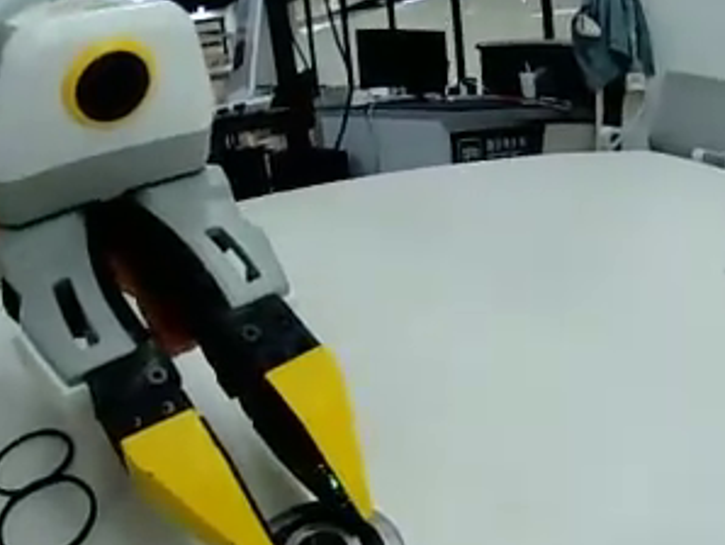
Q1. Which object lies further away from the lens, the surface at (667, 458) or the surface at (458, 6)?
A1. surface at (458, 6)

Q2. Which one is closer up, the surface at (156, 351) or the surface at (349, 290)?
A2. surface at (156, 351)

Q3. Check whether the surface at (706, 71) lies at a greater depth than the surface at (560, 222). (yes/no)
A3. Yes.

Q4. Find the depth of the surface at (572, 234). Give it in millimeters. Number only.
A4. 404

